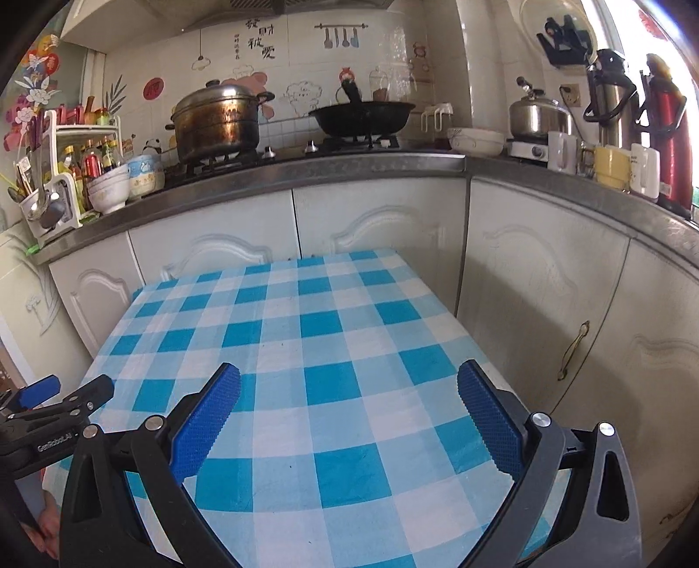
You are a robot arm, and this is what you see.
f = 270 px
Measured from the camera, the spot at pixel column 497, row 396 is 81 mm away.
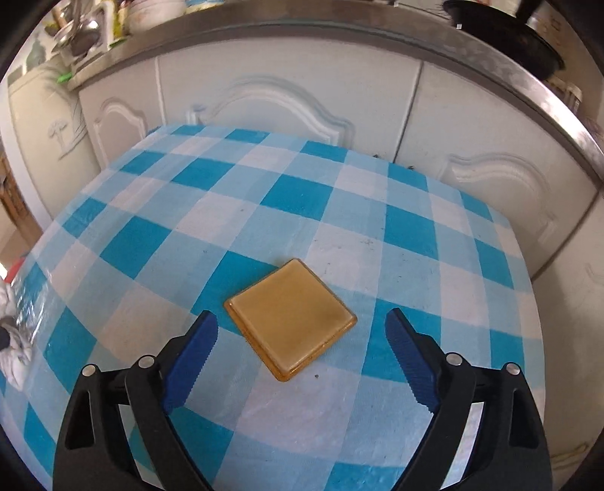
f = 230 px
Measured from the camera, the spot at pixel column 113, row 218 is 175 mm away.
